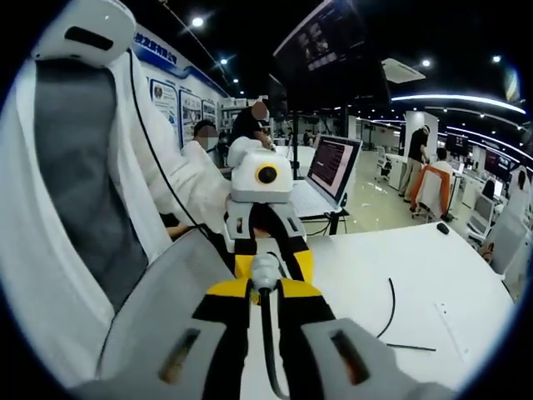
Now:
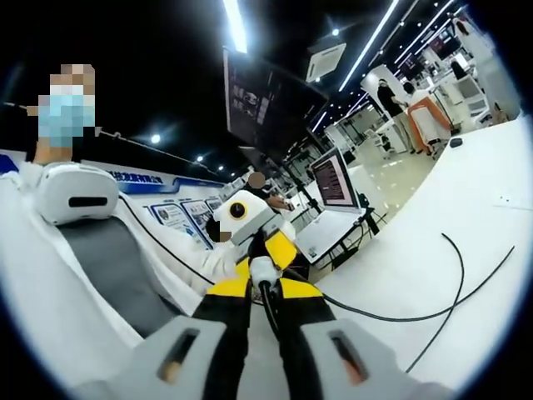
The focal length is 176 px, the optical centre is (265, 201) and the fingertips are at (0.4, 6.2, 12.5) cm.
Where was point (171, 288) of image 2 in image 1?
[126, 178]
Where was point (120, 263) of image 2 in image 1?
[84, 128]
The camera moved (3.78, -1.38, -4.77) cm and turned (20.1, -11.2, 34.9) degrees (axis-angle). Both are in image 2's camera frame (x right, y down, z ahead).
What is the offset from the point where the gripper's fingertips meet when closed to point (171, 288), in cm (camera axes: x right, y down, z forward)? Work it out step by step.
Match in image 1: (126, 178)
Lens distortion: too large to triangulate
Estimated depth ≈ 26.9 cm
Right of the camera ≈ -17.7 cm
Down from the camera ≈ 16.5 cm
Offset = (right, down, depth) - fingertips = (-17.7, 16.5, 26.9) - (0.4, 6.2, 12.5) = (-18.1, 10.3, 14.4) cm
If I closed now, would that point be between the fingertips? no
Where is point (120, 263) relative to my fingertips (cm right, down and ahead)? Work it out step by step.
Match in image 1: (84, 128)
Lens distortion: too large to triangulate
Estimated depth ≈ 20.2 cm
Right of the camera ≈ -23.9 cm
Down from the camera ≈ 10.3 cm
Offset = (right, down, depth) - fingertips = (-23.9, 10.3, 20.2) - (0.4, 6.2, 12.5) = (-24.3, 4.1, 7.7) cm
If I closed now, would that point be between the fingertips? no
